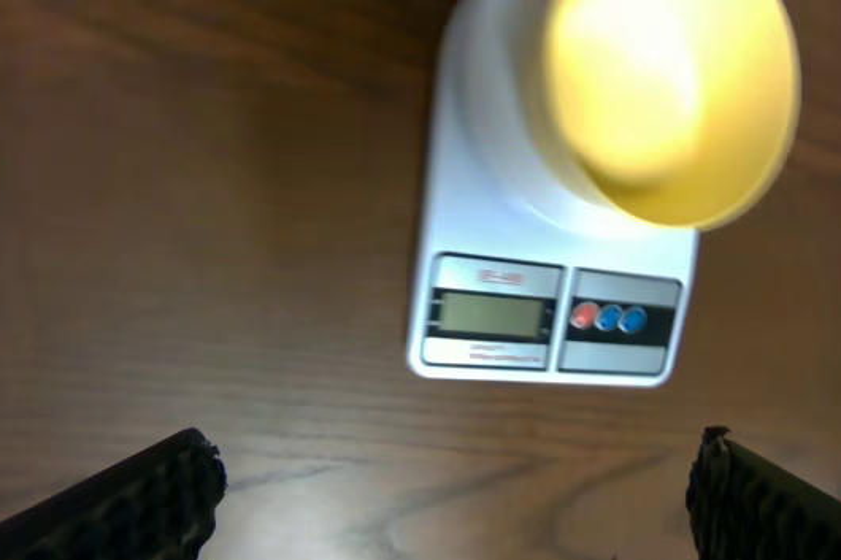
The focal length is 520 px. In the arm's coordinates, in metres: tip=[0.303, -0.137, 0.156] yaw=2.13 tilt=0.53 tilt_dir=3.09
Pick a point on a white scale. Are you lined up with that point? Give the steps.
White scale: at (549, 294)
Going straight down, the gripper lands at: (350, 344)
Gap right in the picture: about 0.096 m
Gap up in the picture: about 0.025 m
Picture right, in the arm's axes = (cos(yaw), sin(yaw)) = (cos(2.13), sin(2.13)) = (-0.531, 0.848)
Picture up, in the arm's axes = (-sin(yaw), cos(yaw)) = (-0.848, -0.531)
Move = gap right * picture right + gap up * picture up = 0.096 * (-0.531, 0.848) + 0.025 * (-0.848, -0.531) = (-0.072, 0.068) m
Target = tip + move = (0.303, -0.137) + (-0.072, 0.068) = (0.231, -0.069) m
Length of the move = sqrt((-0.072)^2 + 0.068^2) = 0.099 m
Lined up (within 0.02 m)? 0.099 >= 0.02, so no
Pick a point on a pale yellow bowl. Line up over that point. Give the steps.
Pale yellow bowl: at (670, 72)
Going straight down, the gripper lands at: (350, 344)
Gap right in the picture: about 0.143 m
Gap up in the picture: about 0.133 m
Picture right, in the arm's axes = (cos(yaw), sin(yaw)) = (cos(2.13), sin(2.13)) = (-0.531, 0.848)
Picture up, in the arm's axes = (-sin(yaw), cos(yaw)) = (-0.848, -0.531)
Move = gap right * picture right + gap up * picture up = 0.143 * (-0.531, 0.848) + 0.133 * (-0.848, -0.531) = (-0.189, 0.051) m
Target = tip + move = (0.303, -0.137) + (-0.189, 0.051) = (0.114, -0.086) m
Length of the move = sqrt((-0.189)^2 + 0.051^2) = 0.196 m
Lined up before the move (within 0.02 m)? 0.196 >= 0.02, so no
